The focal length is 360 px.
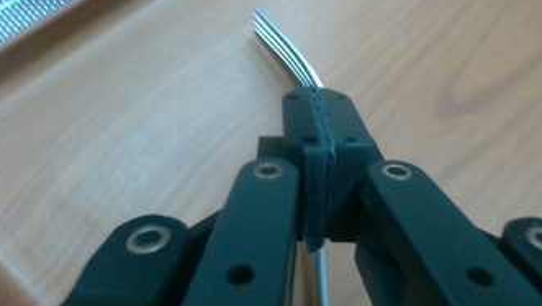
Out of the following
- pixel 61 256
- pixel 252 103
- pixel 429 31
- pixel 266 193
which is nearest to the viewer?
pixel 266 193

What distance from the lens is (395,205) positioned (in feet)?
0.224

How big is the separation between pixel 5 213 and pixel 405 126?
148mm

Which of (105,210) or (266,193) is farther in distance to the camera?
(105,210)

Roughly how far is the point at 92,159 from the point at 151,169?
0.020 m

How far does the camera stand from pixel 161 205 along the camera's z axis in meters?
0.126

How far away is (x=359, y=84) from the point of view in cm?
14.8

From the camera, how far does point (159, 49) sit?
136 mm

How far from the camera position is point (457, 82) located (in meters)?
0.156

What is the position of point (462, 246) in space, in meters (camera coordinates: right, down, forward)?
(0.032, 0.016, 0.058)

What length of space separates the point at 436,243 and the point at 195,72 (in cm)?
10.7

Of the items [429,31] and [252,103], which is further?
[429,31]

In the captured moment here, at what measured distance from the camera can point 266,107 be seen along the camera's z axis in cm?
13.9

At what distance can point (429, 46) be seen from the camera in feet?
0.516

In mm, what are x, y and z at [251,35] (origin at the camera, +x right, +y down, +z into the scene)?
(-8, -48, 144)

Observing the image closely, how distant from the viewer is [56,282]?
116 mm

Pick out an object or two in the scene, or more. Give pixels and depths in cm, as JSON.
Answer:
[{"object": "slim silver metal fork", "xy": [290, 54], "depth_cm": 14.2}]

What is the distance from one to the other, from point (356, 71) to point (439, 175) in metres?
0.057
